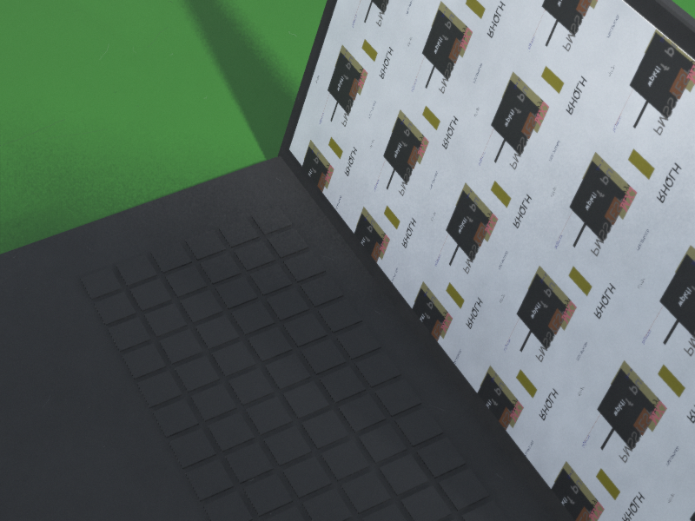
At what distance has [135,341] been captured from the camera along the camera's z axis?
0.606 metres

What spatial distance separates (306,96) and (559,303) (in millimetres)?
212

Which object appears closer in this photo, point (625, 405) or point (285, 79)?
point (625, 405)

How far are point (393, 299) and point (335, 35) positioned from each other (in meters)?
0.138

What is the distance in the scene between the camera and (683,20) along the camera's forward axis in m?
0.456

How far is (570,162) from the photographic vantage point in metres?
0.510

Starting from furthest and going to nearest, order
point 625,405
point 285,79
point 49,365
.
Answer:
point 285,79
point 49,365
point 625,405

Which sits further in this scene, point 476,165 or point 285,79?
point 285,79

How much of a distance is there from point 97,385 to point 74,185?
6.08 inches

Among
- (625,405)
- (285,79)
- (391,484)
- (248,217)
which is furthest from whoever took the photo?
(285,79)

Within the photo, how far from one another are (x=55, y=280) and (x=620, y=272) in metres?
0.291

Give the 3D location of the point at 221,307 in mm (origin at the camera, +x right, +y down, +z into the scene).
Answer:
(-62, 23, 622)

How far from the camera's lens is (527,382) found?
1.787ft

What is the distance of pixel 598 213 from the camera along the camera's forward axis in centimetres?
50.0

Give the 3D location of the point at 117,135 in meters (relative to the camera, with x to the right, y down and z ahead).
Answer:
(-0.133, -0.073, 0.731)

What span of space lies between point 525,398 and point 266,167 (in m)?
0.221

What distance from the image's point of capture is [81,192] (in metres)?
0.698

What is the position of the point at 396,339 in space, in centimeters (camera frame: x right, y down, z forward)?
(2.4, 3.8, 60.8)

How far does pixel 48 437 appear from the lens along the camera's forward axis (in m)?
0.568

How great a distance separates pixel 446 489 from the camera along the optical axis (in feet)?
1.797

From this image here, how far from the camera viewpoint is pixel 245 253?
646mm

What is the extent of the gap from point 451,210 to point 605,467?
0.454 feet
